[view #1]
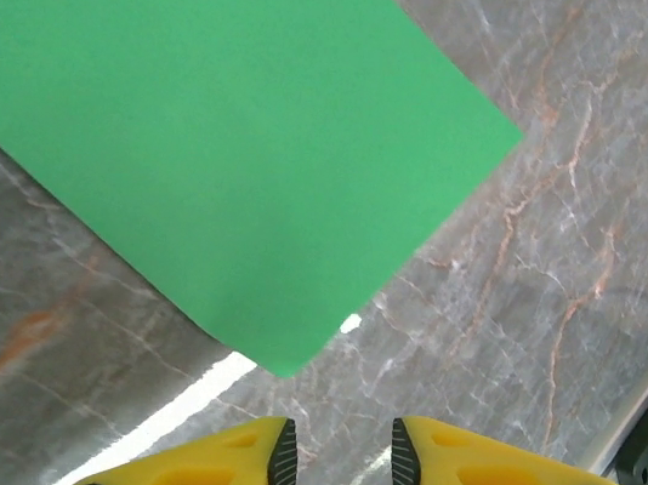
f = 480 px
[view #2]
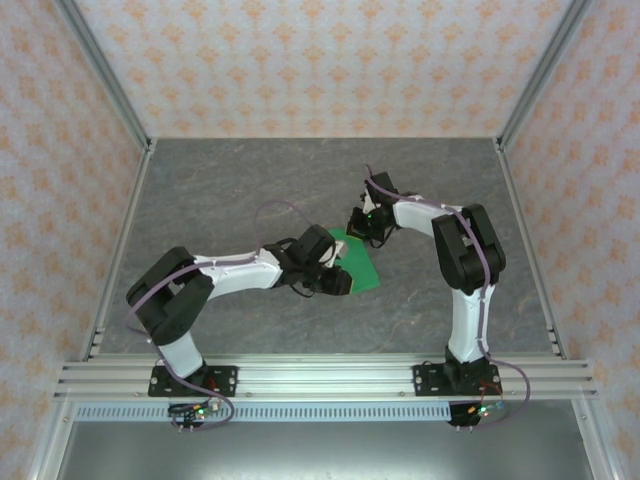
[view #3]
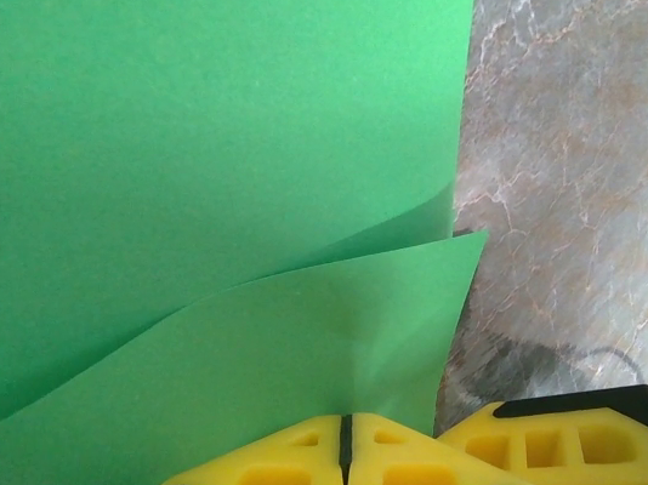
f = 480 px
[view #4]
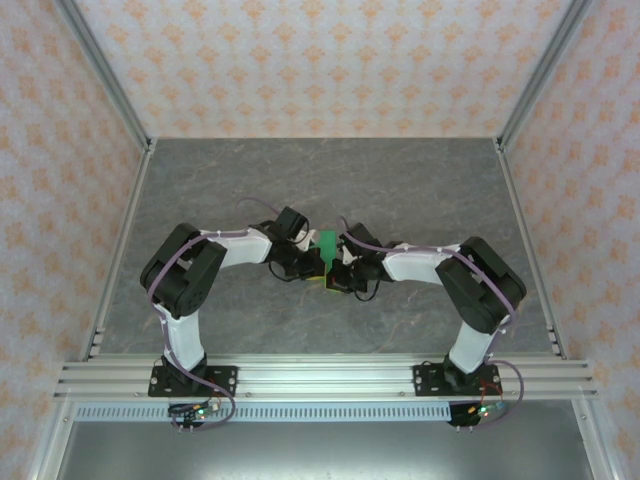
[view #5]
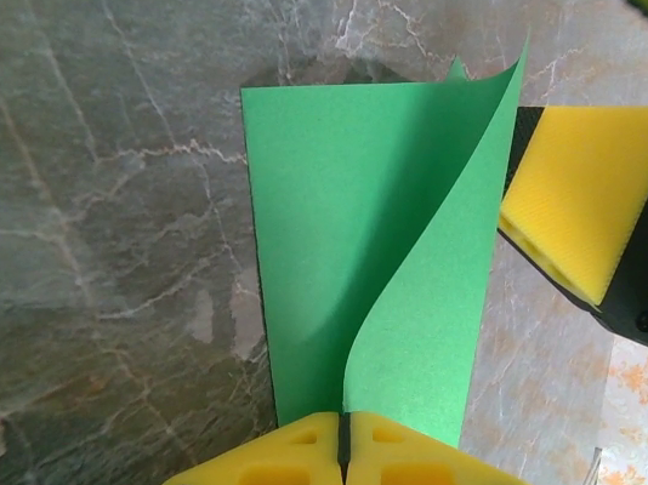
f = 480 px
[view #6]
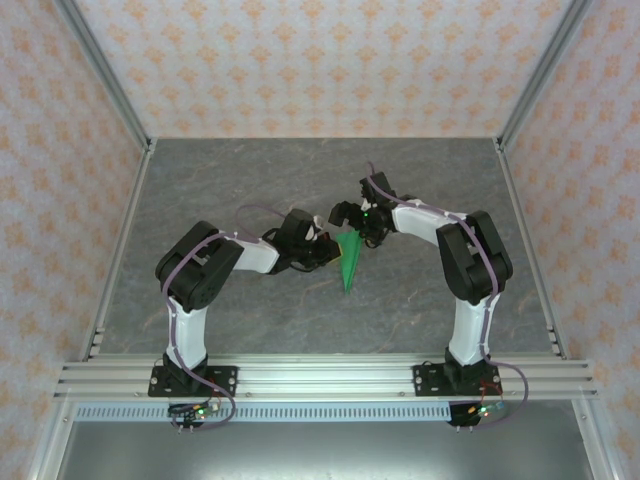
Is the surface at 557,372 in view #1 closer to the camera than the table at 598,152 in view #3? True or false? false
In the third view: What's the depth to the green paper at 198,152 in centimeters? 5.9 centimetres
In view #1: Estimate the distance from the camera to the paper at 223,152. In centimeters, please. 11.9 centimetres
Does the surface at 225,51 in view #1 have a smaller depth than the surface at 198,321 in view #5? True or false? false
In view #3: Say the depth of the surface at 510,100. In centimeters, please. 9.5 centimetres
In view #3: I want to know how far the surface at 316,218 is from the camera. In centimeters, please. 7.3 centimetres
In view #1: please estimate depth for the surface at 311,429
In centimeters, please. 14.0 centimetres
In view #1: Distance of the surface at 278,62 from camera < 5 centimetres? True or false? false
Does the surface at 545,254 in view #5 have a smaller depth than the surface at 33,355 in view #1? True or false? false
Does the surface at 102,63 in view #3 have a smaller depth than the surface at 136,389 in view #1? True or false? true
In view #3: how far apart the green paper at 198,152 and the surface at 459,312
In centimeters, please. 6.4 centimetres
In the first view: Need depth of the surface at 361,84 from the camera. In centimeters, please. 14.0 centimetres
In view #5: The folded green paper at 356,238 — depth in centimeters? 9.7 centimetres
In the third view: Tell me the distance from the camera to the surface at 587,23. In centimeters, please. 10.4 centimetres
